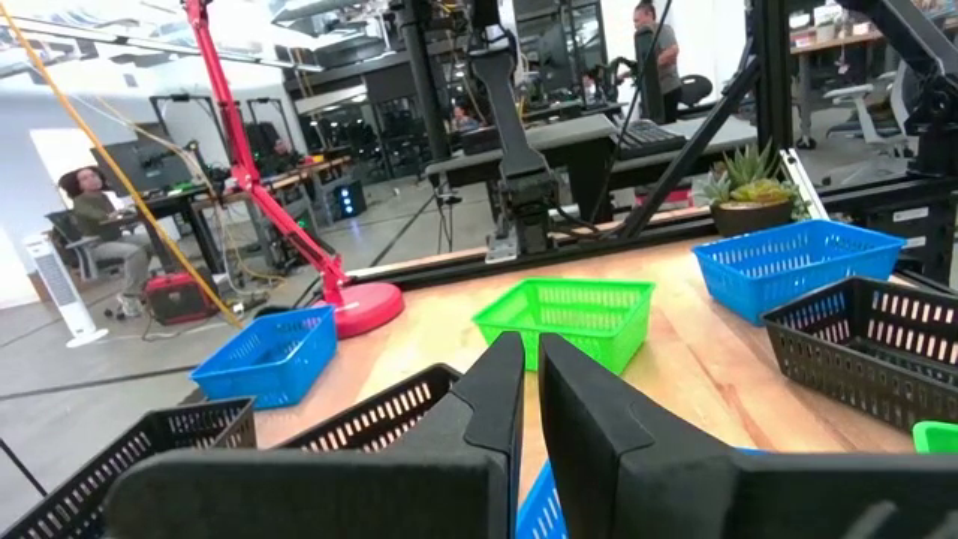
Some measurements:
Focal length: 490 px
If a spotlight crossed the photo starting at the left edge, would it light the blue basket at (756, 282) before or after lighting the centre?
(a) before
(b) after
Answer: b
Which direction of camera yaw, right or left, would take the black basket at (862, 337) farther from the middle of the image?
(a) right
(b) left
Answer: b
